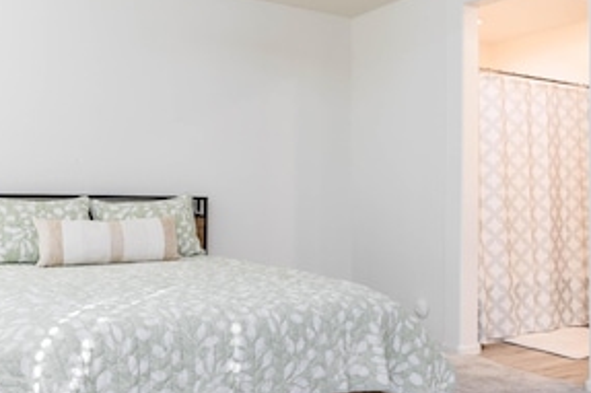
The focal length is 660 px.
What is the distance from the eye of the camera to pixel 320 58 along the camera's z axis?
4.93 m

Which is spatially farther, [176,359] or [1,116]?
[1,116]

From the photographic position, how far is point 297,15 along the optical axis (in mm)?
4831

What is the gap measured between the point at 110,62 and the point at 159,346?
2571 millimetres

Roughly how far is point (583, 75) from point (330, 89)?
6.86 feet

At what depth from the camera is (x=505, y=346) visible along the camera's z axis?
14.2ft

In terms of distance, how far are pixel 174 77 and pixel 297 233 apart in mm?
1396

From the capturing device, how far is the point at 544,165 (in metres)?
4.76

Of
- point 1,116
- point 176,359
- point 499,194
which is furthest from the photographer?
point 499,194

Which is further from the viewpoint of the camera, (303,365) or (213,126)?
(213,126)

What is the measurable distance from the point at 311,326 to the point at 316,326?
2 centimetres

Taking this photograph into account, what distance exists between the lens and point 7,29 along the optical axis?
151 inches

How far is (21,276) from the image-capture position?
114 inches

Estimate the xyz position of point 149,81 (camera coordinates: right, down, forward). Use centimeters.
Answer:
(-94, -74, 427)

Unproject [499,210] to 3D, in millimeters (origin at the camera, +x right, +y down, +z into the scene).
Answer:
(1377, 100, 4457)

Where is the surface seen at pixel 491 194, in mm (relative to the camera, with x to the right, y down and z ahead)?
(1308, -11, 4414)

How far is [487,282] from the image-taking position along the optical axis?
4.38 meters

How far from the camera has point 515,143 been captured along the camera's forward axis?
181 inches

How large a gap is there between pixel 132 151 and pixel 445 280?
7.02ft

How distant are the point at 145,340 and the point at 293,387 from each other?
1.89 feet

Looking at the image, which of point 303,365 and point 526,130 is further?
point 526,130

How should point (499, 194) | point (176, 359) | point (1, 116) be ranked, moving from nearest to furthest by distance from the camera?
point (176, 359)
point (1, 116)
point (499, 194)

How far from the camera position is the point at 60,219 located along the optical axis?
3.52 meters
